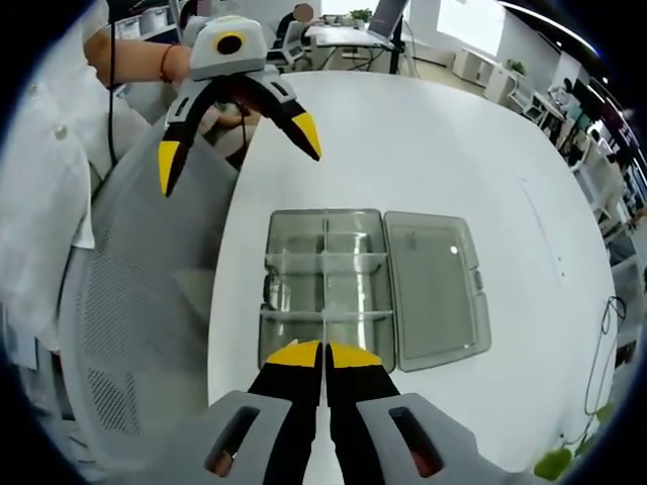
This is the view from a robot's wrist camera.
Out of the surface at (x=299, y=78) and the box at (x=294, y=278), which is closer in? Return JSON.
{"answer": "box at (x=294, y=278)"}
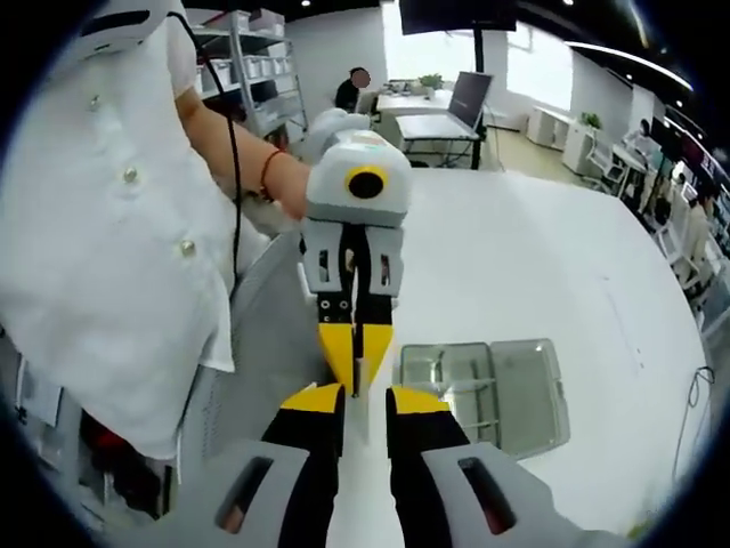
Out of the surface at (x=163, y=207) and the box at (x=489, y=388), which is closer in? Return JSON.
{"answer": "surface at (x=163, y=207)"}
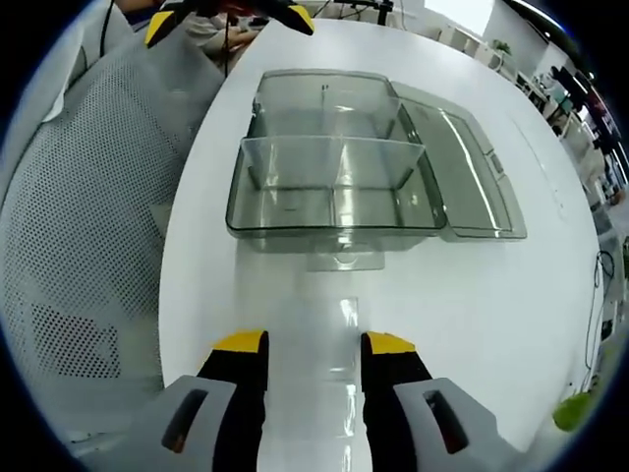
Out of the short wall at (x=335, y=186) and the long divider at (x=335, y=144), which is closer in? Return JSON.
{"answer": "long divider"}
